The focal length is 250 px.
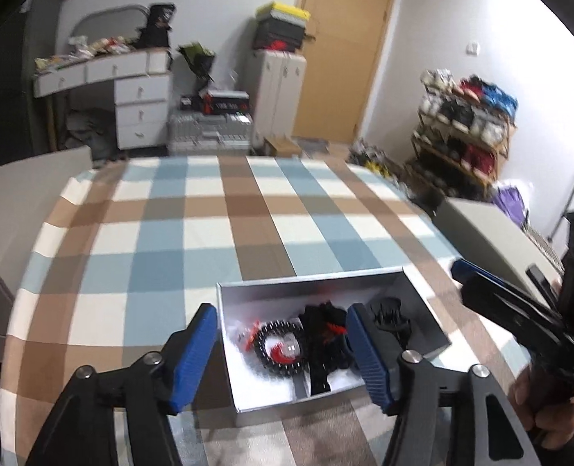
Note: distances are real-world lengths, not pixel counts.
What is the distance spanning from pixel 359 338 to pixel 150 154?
5.561 ft

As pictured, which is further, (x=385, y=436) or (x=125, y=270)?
(x=125, y=270)

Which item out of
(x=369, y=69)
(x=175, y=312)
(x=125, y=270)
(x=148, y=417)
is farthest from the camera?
(x=369, y=69)

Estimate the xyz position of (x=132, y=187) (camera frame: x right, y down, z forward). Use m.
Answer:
(-0.267, -0.083, 0.375)

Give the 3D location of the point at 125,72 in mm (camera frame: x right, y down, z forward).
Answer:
(-907, -931, 997)

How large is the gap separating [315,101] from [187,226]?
211.0 cm

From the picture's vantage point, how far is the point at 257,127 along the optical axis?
1.51 metres

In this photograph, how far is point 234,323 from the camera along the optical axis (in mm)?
209

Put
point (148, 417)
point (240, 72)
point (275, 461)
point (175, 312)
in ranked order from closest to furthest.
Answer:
point (148, 417) < point (275, 461) < point (175, 312) < point (240, 72)

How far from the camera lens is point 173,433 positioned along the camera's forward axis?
0.426ft

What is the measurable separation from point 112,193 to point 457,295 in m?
0.58

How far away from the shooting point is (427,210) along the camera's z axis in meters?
1.45

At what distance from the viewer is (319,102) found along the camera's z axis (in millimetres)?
2051

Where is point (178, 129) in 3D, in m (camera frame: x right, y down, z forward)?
(-0.569, -0.559, 1.175)

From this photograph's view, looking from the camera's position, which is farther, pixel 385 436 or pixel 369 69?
pixel 369 69

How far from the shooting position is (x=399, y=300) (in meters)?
0.22

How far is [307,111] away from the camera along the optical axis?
207.9 cm

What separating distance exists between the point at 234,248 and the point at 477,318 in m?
0.36

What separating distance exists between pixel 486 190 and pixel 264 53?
1.53 m

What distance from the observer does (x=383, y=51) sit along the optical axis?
71.19 inches

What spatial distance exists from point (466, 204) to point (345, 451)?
1.931 feet

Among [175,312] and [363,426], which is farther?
[175,312]

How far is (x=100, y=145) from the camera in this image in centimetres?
128.3
